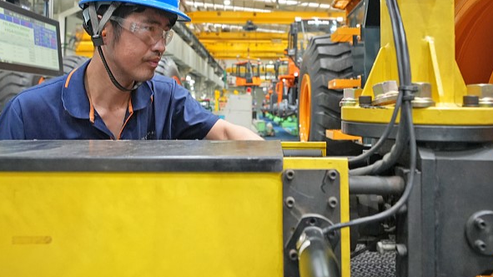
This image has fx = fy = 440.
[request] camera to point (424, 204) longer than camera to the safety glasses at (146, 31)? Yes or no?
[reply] no
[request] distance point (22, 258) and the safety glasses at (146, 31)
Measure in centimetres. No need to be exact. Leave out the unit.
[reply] 64
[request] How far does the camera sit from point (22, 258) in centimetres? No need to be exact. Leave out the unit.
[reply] 56
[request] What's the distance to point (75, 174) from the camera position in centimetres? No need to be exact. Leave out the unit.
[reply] 55
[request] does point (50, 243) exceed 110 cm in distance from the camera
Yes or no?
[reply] no
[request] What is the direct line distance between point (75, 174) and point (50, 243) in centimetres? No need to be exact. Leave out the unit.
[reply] 9
